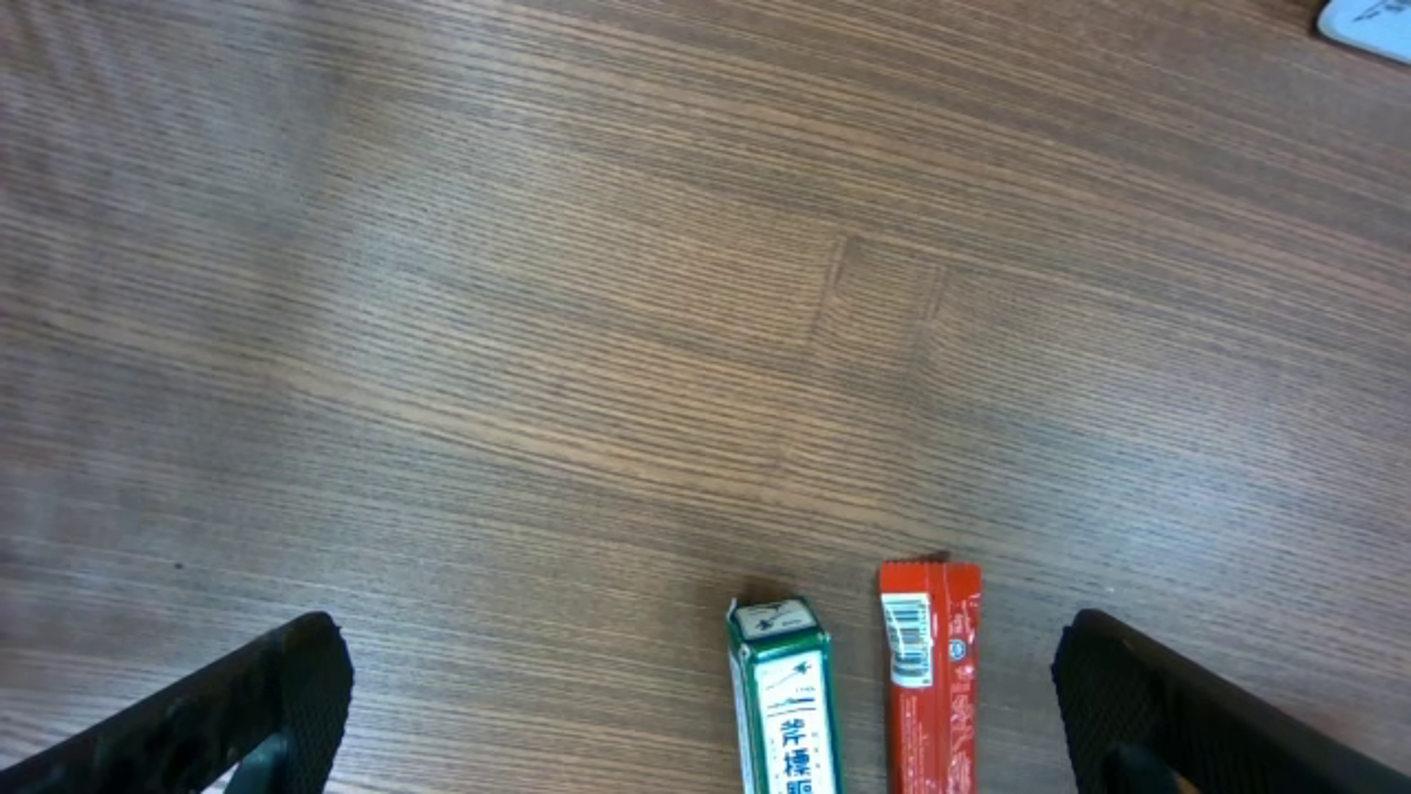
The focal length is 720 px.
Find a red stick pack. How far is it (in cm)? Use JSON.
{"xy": [929, 587], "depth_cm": 24.7}
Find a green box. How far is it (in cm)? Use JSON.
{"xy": [781, 642], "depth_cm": 22.3}
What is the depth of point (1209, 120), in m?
0.246
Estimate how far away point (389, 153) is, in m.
0.220
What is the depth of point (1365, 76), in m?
0.250
